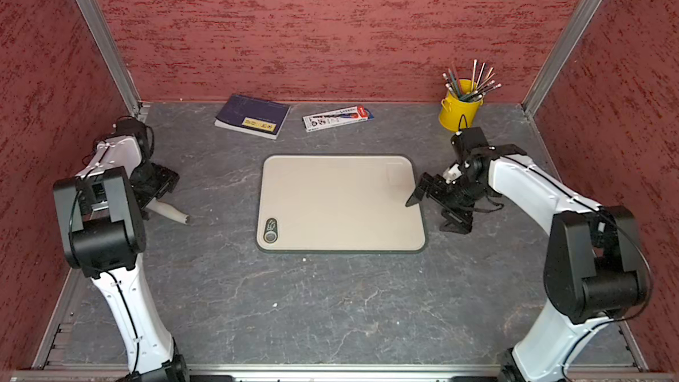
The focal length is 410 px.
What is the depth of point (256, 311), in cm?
85.6
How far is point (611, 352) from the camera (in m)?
0.818
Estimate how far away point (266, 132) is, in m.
1.152
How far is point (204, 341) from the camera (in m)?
0.819
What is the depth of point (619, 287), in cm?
49.2
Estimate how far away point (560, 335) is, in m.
0.556
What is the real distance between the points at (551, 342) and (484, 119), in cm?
73.5
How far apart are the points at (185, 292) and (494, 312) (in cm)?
65.0
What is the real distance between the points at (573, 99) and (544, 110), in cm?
13.7
